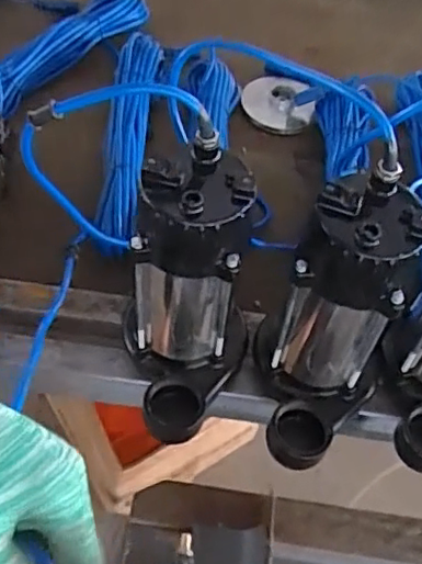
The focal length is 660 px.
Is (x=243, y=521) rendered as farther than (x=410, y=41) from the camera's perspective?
No

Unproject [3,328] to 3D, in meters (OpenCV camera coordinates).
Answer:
(-0.212, 0.047, 0.673)

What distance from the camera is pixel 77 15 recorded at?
36.03 inches

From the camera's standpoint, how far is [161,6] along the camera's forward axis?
106.4 cm

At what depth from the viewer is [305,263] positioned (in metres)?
0.507

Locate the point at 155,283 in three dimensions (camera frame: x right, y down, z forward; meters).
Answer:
(-0.048, 0.001, 0.565)

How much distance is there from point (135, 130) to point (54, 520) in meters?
0.517

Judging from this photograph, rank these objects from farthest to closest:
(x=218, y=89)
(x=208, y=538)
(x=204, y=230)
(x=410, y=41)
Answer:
(x=410, y=41) → (x=218, y=89) → (x=208, y=538) → (x=204, y=230)

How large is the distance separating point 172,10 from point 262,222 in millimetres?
495

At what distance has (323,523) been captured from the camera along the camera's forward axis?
0.590 metres

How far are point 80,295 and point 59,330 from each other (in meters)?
0.047

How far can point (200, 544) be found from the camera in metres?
0.554

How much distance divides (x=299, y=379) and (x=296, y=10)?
2.308 ft

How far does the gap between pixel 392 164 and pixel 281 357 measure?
8.35 inches

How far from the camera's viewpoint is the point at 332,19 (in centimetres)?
105.0

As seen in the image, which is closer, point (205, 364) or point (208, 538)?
point (208, 538)

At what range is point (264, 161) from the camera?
2.710ft

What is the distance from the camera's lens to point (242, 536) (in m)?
0.553

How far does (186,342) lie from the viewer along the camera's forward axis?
62.7 centimetres

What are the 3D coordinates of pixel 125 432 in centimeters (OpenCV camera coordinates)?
(-16.7, 29.2, 129.0)

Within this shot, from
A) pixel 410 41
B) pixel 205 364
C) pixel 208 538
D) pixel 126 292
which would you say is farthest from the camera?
pixel 410 41

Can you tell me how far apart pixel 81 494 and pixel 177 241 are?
0.196 meters

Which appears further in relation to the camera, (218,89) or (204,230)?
(218,89)
